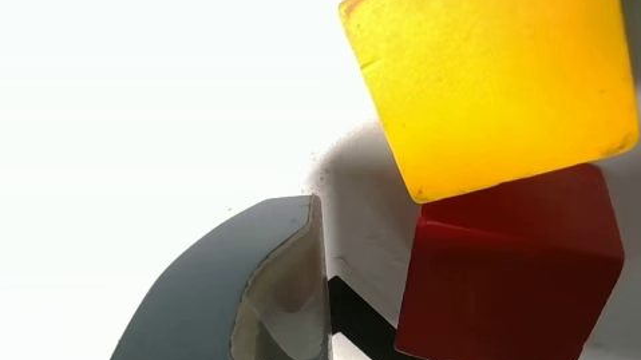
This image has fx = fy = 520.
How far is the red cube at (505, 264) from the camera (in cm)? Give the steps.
Physical size ≈ 4.0 cm
Opposite edges: (413, 247), (614, 285)
Size in the image = sqrt((614 - 413)^2 + (285 - 247)^2) = 205 px
Distance = focal length * physical size / size in the image = 520 * 4.0 / 205 = 10.1 cm
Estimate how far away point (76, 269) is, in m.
0.210
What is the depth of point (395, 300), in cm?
17.1
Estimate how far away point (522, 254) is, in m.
0.103
